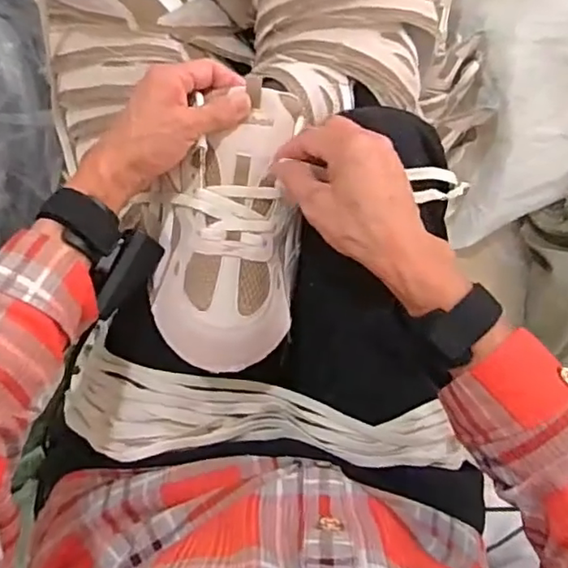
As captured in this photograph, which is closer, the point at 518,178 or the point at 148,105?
the point at 148,105

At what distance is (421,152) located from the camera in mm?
437

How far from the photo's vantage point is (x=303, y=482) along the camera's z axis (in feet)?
1.17

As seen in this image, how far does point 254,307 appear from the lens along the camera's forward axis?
40.8 centimetres

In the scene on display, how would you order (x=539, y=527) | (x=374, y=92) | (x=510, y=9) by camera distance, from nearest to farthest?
(x=539, y=527), (x=374, y=92), (x=510, y=9)

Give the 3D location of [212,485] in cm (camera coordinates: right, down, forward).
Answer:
(-4.8, 13.4, 39.2)

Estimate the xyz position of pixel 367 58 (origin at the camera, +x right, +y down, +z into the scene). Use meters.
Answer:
(0.069, -0.187, 0.489)

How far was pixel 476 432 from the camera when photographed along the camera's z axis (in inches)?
13.86

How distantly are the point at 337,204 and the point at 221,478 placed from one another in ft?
0.65

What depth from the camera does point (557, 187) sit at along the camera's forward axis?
2.551 ft

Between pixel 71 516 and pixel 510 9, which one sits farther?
pixel 510 9

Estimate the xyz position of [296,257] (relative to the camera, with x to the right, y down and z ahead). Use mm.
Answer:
(10, -21, 470)

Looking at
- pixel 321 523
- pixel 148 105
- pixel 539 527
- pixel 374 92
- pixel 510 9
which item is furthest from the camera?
pixel 510 9

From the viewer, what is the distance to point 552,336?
2.558ft

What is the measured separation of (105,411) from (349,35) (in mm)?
355

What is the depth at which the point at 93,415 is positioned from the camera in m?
0.45

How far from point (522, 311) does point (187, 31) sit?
1.889ft

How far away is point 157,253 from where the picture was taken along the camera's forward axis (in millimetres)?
442

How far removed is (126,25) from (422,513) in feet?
1.45

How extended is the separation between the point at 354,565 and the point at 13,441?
0.654 ft

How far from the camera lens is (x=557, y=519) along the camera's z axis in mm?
316

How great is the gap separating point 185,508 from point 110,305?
0.483 ft
